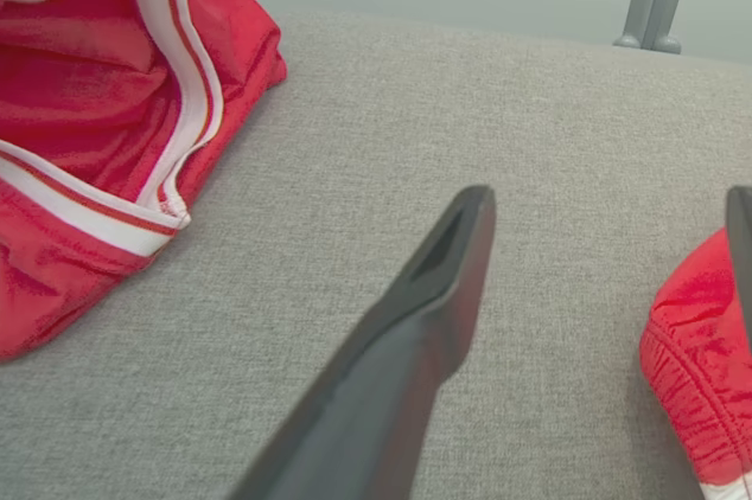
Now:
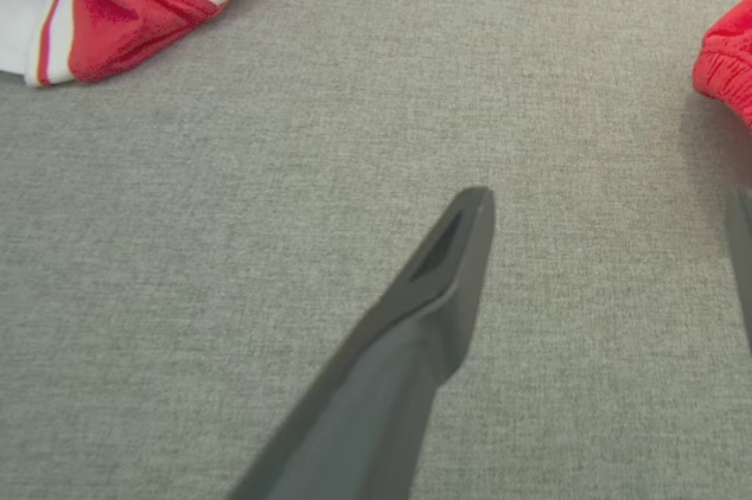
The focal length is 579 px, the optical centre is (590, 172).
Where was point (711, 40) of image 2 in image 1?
[657, 317]
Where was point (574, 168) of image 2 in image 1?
[516, 460]
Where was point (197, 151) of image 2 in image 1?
[115, 458]
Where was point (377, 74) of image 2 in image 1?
[315, 339]
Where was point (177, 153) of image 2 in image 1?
[93, 462]
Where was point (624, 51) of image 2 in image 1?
[573, 291]
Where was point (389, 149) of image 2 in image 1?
hidden
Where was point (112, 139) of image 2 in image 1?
[24, 443]
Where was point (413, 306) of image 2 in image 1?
on the gripper
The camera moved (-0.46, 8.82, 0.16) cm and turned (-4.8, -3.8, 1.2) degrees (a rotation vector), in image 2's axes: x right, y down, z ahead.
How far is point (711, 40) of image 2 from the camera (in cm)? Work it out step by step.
Same point in image 1: (657, 317)
Lens distortion: small
Without the rotation = (657, 317) rotated by (4.8, 3.8, -1.2) degrees = (697, 266)
Disparity in y = 266 - 40 = 226 px
Pixels from centre = 266 - 172 = 94 px
Depth = (focal length * move down - pixels from centre * move ahead) / disparity = (579 * 8.82 - 94 * 0.16) / 226 = (5106.78 - 15.04) / 226 = 5091.74 / 226 = 22.5 cm
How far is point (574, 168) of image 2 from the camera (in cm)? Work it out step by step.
Same point in image 1: (516, 460)
Lens distortion: small
Without the rotation = (516, 460) rotated by (4.8, 3.8, -1.2) degrees = (562, 401)
Disparity in y = 401 - 168 = 233 px
Pixels from centre = 401 - 172 = 229 px
Depth = (focal length * move down - pixels from centre * move ahead) / disparity = (579 * 8.82 - 229 * 0.16) / 233 = (5106.78 - 36.64) / 233 = 5070.14 / 233 = 21.8 cm
